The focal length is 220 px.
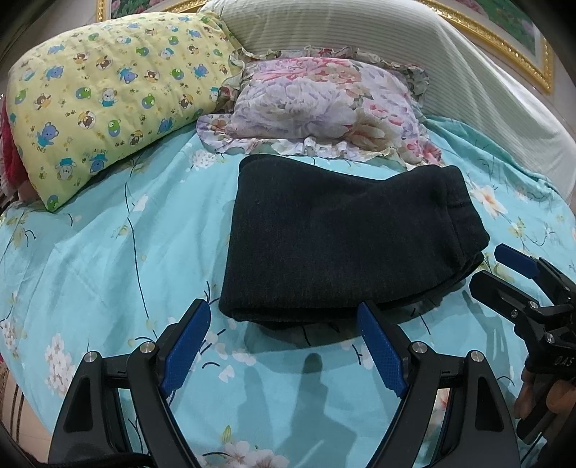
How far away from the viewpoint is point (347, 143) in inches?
13.41

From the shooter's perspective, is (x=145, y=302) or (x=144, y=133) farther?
(x=144, y=133)

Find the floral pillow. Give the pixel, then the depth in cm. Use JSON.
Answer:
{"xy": [320, 104], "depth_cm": 32.5}

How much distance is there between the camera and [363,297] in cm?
12.6

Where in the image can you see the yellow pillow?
[108, 94]

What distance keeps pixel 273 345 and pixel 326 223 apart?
0.320ft

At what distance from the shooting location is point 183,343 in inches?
3.11

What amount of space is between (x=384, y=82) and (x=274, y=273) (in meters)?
0.433

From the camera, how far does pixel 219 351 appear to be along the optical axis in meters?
0.146

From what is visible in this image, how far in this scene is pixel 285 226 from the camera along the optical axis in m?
0.149

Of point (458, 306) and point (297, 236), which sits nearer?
point (297, 236)

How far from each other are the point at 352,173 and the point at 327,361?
10.20 inches

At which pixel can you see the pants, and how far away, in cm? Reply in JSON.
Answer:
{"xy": [346, 245], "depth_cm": 14.4}

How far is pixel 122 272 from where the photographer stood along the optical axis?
0.175m

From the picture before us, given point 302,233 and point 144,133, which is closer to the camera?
point 302,233

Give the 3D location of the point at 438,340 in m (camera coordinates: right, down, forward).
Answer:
(0.139, 0.088, 0.147)

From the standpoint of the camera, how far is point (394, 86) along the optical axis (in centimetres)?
32.1

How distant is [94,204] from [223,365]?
0.907 feet

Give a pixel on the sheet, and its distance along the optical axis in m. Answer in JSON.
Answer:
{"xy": [108, 252], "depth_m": 0.190}

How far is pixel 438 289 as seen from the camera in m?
0.149

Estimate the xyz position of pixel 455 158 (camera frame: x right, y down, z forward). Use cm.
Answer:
(38.3, -18.5, 35.7)
